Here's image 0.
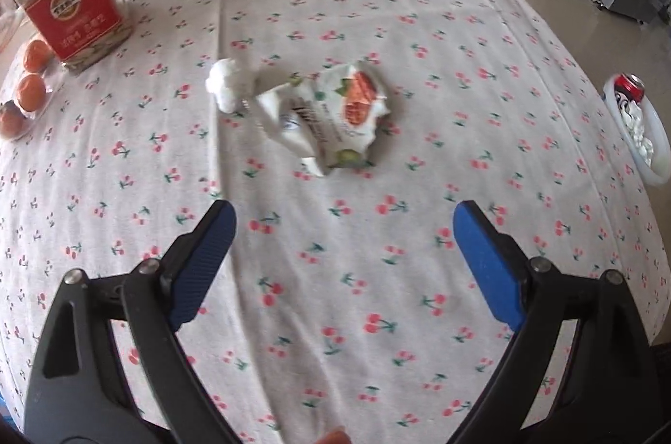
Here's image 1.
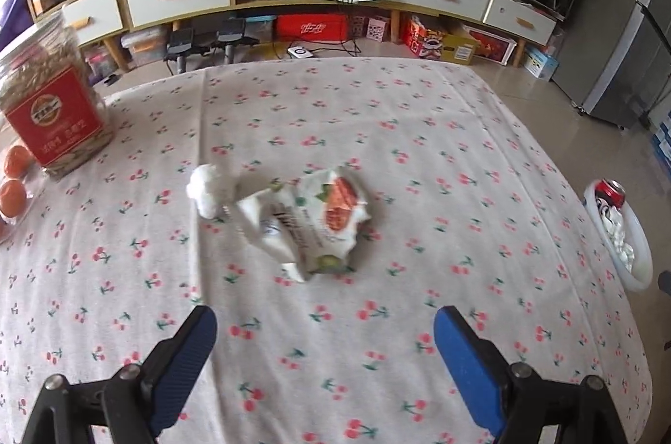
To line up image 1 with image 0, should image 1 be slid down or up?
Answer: Up
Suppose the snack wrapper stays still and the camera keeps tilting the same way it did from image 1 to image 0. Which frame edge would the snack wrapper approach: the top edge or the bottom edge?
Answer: The top edge
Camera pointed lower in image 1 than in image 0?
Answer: No
